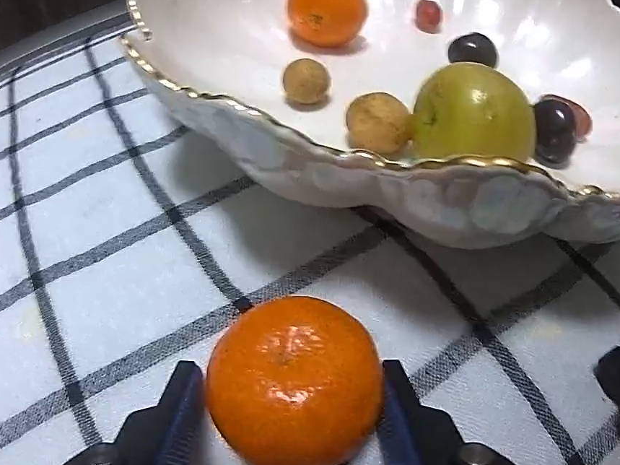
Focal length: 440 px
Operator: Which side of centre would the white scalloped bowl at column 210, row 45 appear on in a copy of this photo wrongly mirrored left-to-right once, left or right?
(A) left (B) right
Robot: B
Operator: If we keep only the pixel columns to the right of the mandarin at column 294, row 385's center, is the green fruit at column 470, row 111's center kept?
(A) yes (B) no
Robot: A
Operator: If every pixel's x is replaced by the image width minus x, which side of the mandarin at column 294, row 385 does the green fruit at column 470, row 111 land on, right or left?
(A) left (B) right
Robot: A
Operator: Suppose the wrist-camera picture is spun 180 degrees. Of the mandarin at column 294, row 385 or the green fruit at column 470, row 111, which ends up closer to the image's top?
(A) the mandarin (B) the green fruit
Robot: A
